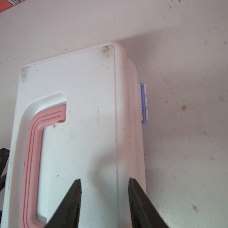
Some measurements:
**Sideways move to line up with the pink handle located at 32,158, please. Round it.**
left by 3in

